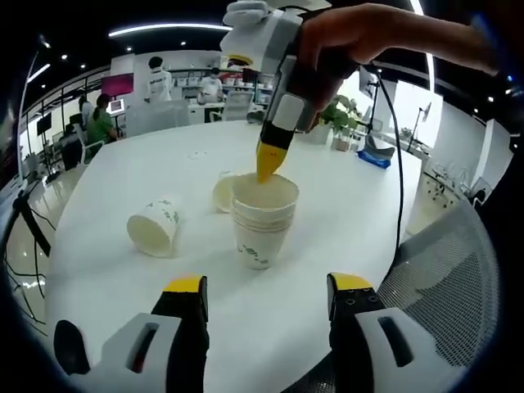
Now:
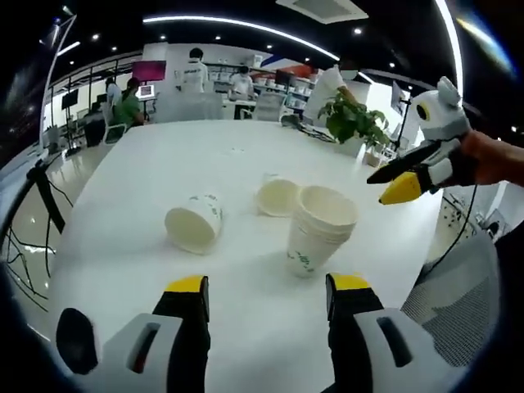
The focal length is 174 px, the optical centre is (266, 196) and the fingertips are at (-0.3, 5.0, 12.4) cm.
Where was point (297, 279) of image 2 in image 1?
[253, 272]
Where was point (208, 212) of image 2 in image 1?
[161, 216]
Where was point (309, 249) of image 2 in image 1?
[250, 240]
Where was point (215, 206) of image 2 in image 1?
[168, 210]
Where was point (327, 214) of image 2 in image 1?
[261, 203]
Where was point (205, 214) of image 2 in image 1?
[159, 219]
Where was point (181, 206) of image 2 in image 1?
[137, 214]
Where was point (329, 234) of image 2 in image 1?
[263, 223]
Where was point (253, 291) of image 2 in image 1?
[216, 288]
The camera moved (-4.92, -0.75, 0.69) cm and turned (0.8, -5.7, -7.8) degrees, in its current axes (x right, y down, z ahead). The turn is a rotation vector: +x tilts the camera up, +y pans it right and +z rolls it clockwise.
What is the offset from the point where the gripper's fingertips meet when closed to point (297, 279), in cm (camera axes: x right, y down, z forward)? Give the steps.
Same point in image 1: (253, 272)
Lens distortion: too large to triangulate
Estimated depth ≈ 21.0 cm
Right of the camera ≈ 4.1 cm
Down from the camera ≈ 11.0 cm
Offset = (right, down, depth) - fingertips = (4.1, 11.0, 21.0) - (-0.3, 5.0, 12.4) = (4.4, 6.0, 8.6) cm
Would closing now pinch that exact spot? no
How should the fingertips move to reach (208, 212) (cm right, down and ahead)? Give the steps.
Same point in image 1: (161, 216)
Lens distortion: too large to triangulate
Estimated depth ≈ 19.9 cm
Right of the camera ≈ -7.0 cm
Down from the camera ≈ 1.9 cm
Offset = (right, down, depth) - fingertips = (-7.0, 1.9, 19.9) - (-0.3, 5.0, 12.4) = (-6.7, -3.1, 7.5) cm
Would closing now pinch that exact spot? no
